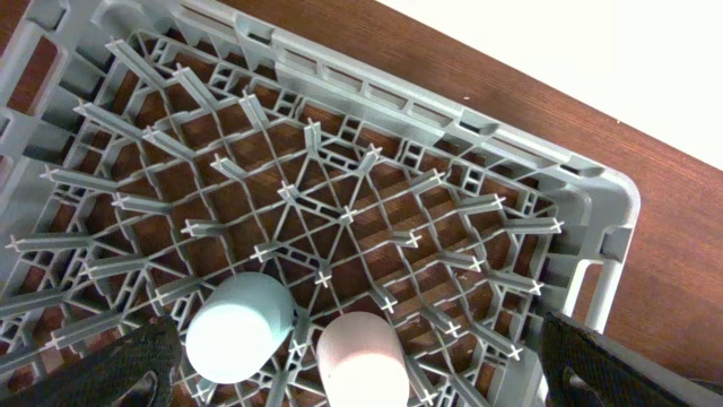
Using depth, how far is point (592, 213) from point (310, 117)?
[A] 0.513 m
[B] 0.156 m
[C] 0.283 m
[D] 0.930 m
C

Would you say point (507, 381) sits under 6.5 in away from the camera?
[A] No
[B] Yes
A

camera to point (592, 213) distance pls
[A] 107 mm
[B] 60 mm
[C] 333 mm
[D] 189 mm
C

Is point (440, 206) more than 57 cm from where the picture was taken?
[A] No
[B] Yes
A

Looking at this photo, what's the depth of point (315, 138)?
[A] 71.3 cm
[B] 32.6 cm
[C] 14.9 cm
B

